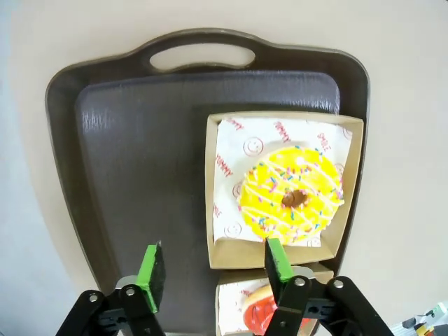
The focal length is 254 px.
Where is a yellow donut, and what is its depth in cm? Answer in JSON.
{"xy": [290, 194], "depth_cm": 21.8}
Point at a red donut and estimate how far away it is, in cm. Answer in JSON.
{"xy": [255, 312], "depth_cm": 26.8}
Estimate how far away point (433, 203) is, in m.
0.276
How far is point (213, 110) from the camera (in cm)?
22.2
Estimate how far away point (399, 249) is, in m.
0.301
